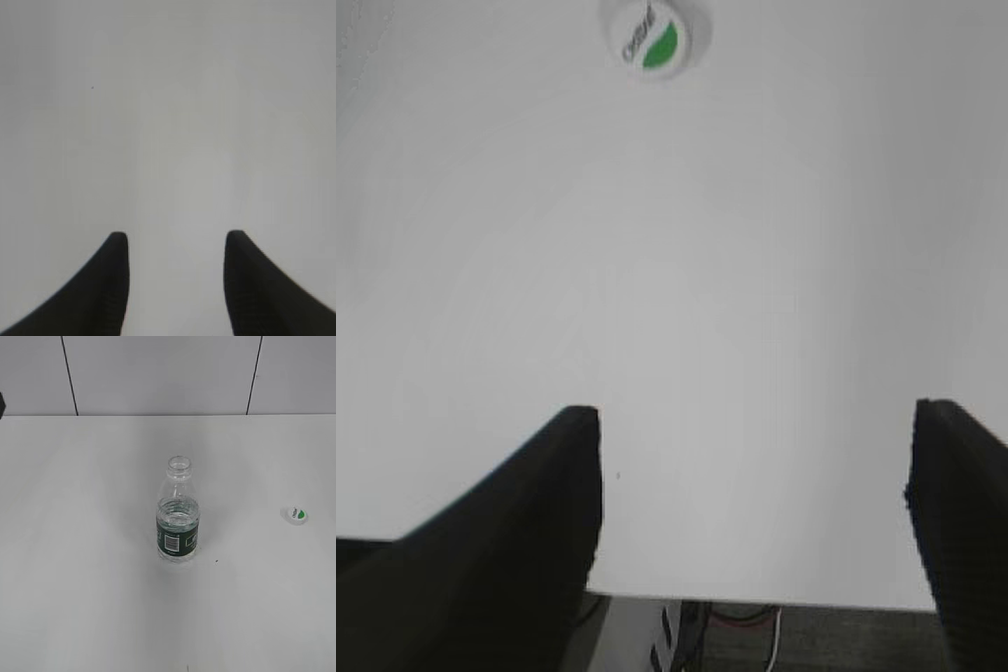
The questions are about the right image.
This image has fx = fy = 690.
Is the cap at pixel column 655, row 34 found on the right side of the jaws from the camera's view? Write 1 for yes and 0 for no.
0

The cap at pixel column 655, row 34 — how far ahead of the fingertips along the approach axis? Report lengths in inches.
8.4 inches

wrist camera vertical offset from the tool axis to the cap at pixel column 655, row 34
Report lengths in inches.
Up: 2.3 inches

